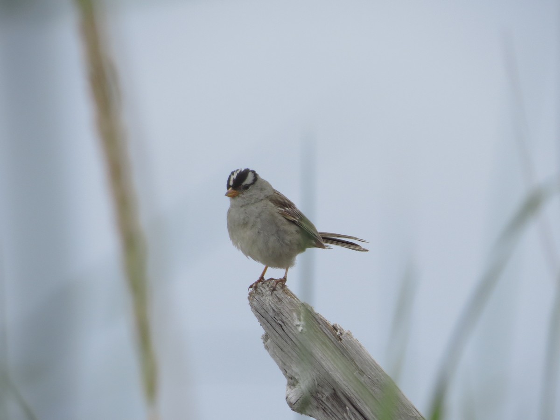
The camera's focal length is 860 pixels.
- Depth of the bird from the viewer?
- 78.4 cm
